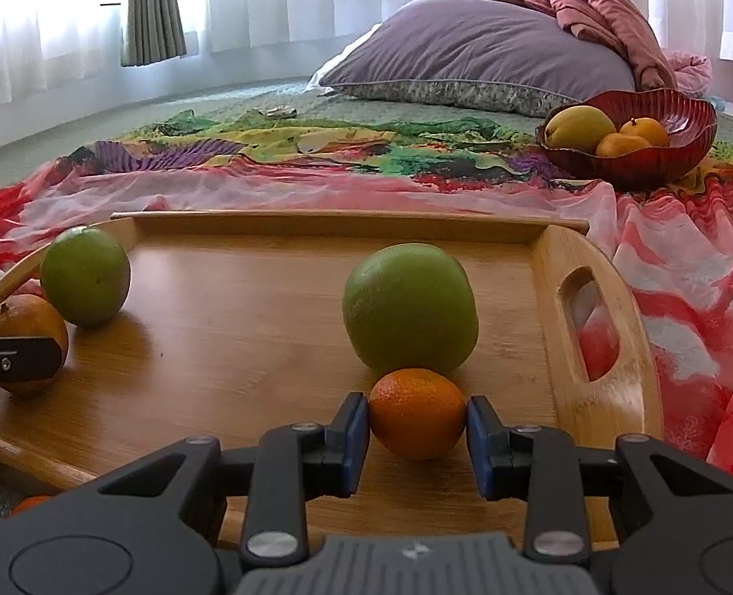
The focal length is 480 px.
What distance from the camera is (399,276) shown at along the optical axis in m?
0.19

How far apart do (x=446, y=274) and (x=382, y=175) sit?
0.33 meters

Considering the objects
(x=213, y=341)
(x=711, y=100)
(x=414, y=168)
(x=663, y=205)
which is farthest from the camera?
(x=711, y=100)

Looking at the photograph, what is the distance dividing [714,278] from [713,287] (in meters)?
0.01

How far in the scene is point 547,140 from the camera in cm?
50.4

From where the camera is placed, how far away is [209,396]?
0.697ft

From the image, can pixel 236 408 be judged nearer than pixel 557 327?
Yes

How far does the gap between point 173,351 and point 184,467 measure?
7.07 inches

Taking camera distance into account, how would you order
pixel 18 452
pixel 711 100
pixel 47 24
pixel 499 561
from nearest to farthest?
pixel 499 561 < pixel 18 452 < pixel 711 100 < pixel 47 24

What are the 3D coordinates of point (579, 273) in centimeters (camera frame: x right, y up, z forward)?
(11.3, 1.3, 24.5)

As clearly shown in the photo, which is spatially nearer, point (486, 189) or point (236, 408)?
point (236, 408)

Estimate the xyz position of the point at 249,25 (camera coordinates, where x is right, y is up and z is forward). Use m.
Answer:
(-0.458, 1.001, 1.595)

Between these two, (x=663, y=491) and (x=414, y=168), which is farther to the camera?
(x=414, y=168)

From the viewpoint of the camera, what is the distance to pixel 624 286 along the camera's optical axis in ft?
0.67

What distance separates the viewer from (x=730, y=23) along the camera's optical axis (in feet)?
3.75

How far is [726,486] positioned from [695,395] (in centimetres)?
14.9

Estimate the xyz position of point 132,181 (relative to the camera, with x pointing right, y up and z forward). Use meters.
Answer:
(-0.271, 0.130, 0.507)

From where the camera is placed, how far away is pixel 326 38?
1.57 m

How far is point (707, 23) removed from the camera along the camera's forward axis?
1184 mm

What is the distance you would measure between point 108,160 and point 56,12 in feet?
3.67

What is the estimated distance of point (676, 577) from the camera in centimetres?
4.3

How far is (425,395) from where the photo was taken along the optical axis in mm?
138

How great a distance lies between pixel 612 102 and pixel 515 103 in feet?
0.93
